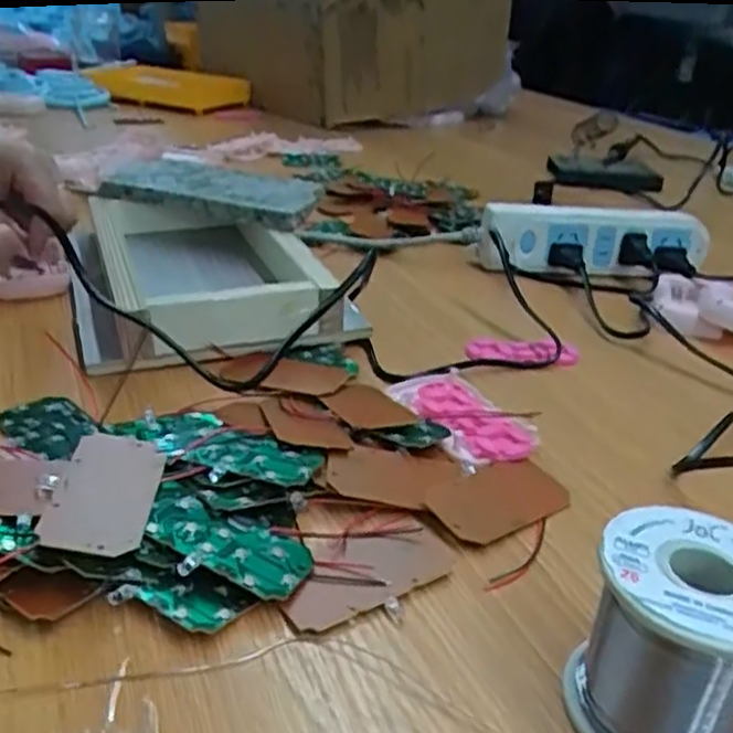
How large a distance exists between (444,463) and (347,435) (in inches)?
2.01

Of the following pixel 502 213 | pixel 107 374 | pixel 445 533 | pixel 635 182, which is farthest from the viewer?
pixel 635 182

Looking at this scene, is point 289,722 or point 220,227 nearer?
point 289,722

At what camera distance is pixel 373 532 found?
1.102ft

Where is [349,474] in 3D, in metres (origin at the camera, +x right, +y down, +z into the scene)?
(-0.008, 0.051, 0.362)

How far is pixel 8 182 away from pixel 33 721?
0.413 metres

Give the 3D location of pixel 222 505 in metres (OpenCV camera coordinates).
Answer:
(-0.062, 0.060, 0.331)

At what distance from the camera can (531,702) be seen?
267mm

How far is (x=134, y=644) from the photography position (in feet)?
0.916

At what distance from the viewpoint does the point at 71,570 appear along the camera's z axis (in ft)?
0.941

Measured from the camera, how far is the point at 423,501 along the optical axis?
0.352 meters

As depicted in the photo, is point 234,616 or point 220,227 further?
point 220,227

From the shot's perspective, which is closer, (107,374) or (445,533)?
(445,533)

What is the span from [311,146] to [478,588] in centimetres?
85.2

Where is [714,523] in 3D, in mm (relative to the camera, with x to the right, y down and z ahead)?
(118, 53, 261)

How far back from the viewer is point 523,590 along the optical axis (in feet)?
1.042

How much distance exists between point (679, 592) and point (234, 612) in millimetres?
158

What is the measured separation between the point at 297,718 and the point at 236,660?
3.4 cm

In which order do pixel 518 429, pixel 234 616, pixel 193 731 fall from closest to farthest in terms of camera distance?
1. pixel 193 731
2. pixel 234 616
3. pixel 518 429

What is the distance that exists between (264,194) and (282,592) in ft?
1.281

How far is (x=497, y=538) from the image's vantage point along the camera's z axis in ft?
1.118

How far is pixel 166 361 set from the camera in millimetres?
460

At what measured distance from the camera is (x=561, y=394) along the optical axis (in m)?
0.490
